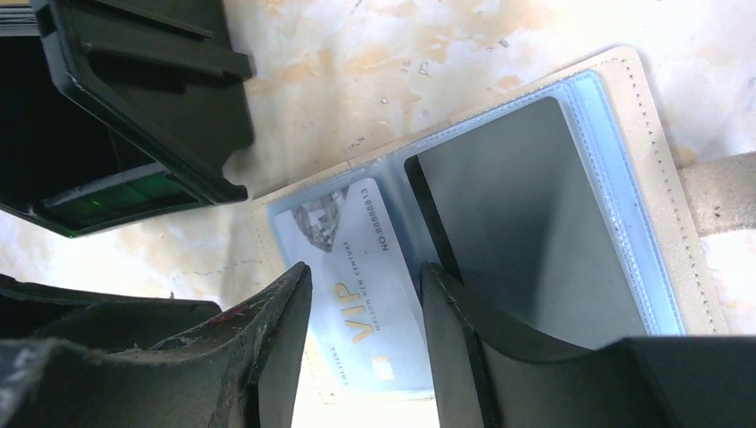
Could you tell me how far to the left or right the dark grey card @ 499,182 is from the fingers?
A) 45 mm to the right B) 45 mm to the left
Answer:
A
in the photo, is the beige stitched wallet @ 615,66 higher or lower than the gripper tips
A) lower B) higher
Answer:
B
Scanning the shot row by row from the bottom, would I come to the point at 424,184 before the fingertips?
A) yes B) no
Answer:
B
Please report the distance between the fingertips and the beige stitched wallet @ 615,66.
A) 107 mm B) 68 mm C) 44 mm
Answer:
A
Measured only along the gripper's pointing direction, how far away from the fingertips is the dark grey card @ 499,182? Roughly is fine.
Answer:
12 mm.
